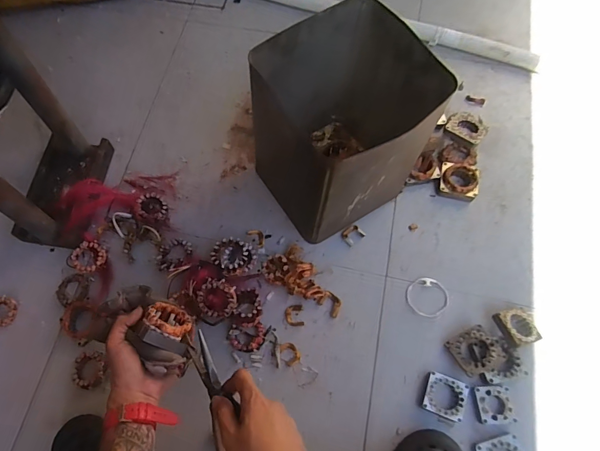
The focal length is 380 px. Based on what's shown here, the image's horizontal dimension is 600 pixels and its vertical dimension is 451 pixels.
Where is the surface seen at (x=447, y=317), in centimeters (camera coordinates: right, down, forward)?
(27.2, 17.6, 74.7)

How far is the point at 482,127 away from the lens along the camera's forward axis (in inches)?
35.90

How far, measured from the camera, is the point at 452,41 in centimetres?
103.0

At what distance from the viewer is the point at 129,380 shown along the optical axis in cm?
44.3

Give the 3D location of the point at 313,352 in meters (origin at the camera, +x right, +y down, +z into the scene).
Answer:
(0.021, 0.237, 0.697)

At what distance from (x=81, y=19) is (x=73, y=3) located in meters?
0.05

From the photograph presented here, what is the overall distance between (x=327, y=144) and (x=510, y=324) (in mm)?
493

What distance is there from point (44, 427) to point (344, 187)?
664 millimetres

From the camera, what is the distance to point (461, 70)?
3.364ft

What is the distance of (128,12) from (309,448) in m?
1.13

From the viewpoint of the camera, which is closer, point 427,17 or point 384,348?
point 384,348

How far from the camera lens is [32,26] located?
0.94 m

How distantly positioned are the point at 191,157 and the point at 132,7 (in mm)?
508

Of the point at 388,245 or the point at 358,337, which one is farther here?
the point at 388,245

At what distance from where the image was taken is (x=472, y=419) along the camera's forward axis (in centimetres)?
67.2

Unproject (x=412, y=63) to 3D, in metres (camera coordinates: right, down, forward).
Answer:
(0.171, -0.253, 0.656)

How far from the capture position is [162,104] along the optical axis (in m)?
0.91

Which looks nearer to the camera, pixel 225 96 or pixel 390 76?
pixel 390 76

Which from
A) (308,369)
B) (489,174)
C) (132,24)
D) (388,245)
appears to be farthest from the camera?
(132,24)

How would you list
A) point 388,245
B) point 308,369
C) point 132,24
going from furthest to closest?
point 132,24
point 388,245
point 308,369

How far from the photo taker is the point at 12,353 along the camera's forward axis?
2.161ft

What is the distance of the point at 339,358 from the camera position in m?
0.70

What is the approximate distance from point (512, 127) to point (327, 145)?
43.4cm
